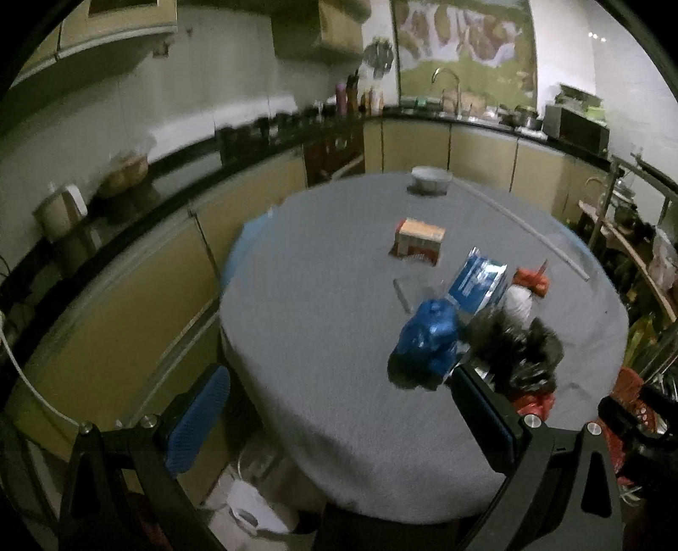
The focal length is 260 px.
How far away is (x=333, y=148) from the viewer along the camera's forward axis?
88.4 cm

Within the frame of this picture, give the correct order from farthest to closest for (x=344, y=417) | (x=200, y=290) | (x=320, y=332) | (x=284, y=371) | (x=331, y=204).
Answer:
(x=331, y=204) > (x=200, y=290) > (x=320, y=332) > (x=284, y=371) > (x=344, y=417)

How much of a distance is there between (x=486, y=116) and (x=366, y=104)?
3.091 ft

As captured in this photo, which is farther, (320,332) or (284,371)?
(320,332)

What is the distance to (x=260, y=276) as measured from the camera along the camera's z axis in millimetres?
432

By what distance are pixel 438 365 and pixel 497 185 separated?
62.00 inches

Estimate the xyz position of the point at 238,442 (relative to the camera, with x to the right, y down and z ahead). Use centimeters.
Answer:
(-30.3, 46.7, 66.2)

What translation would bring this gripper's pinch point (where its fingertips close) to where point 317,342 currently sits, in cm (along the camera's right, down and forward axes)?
(-2.5, 3.0, 19.1)

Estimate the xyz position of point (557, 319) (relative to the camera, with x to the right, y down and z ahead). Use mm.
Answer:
(344, 45, 298)

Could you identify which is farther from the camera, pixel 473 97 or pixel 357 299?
pixel 473 97

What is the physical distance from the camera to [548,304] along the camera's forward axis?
323 mm

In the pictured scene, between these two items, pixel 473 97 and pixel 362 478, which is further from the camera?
pixel 473 97

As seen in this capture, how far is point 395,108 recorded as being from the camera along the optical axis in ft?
5.465

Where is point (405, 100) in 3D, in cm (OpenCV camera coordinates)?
(55.3, -154.2, 164.8)

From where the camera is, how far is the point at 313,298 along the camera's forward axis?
38.1 cm

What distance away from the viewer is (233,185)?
52.0 centimetres

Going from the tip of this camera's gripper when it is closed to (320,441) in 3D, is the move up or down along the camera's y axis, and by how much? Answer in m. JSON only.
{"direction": "down", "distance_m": 0.116}

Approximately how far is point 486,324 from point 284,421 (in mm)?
236

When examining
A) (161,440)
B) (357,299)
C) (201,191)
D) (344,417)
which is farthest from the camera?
(201,191)

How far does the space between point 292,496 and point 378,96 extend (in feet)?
7.854

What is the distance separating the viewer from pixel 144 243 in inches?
13.94

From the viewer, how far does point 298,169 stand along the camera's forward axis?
2.397ft

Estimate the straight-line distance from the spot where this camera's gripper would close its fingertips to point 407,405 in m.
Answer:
0.163

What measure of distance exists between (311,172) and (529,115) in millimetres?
1656

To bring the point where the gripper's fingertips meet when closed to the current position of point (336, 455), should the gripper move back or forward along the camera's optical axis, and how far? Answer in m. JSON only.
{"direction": "forward", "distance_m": 0.087}

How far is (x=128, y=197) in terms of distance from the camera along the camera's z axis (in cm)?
47.2

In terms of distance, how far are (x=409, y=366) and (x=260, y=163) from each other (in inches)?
22.58
